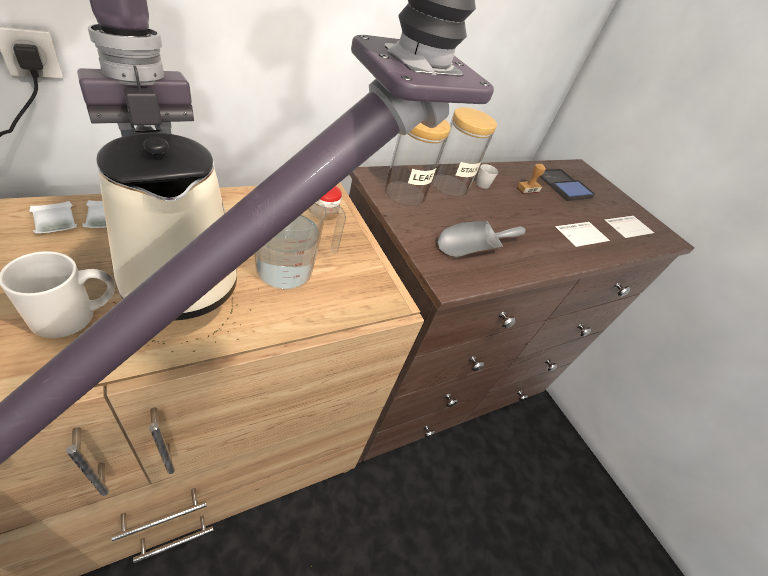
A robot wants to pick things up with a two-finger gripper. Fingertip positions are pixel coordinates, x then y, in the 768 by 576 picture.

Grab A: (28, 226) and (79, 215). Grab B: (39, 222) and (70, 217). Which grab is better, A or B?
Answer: A

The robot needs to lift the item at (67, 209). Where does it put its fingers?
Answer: [[28, 224], [79, 215]]

